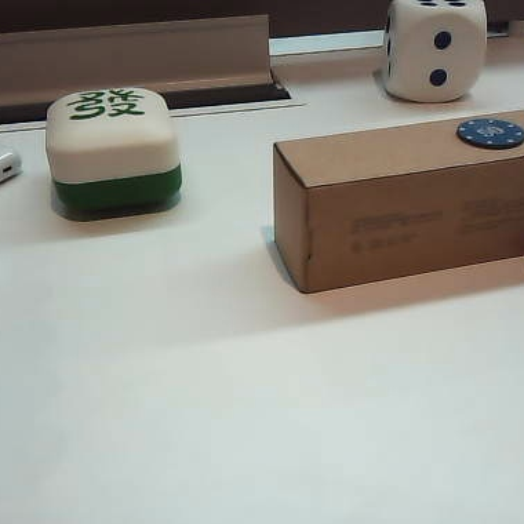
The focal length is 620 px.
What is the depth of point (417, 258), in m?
0.372
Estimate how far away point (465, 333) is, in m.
0.336
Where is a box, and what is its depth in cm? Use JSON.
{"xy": [476, 207], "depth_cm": 36.1}
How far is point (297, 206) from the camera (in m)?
0.343
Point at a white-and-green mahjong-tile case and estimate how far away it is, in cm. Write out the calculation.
Location: (113, 152)
Opposite edges: (48, 161), (177, 143)
Apparent span = √((177 − 48)² + (161 − 143)²) = 130 px
Real span ≈ 8.4 cm
Depth = focal length × real span / apparent span = 620 × 8.4 / 130 = 40.1 cm
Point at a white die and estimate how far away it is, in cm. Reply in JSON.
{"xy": [435, 46], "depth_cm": 56.2}
